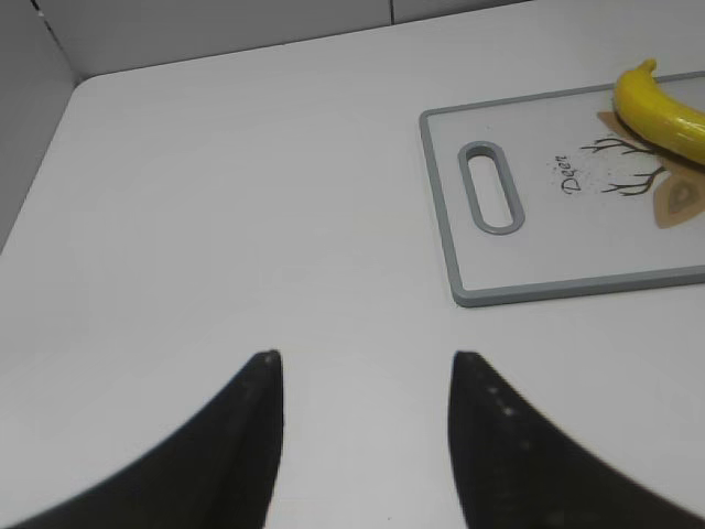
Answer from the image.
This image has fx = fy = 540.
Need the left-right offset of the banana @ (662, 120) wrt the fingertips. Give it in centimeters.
23.7cm to the right or so.
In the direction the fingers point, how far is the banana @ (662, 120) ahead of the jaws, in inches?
Around 13.3in to go.
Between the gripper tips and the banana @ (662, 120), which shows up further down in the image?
In the image, the gripper tips appear further down.
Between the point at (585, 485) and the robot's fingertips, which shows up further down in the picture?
The point at (585, 485) is further down in the picture.
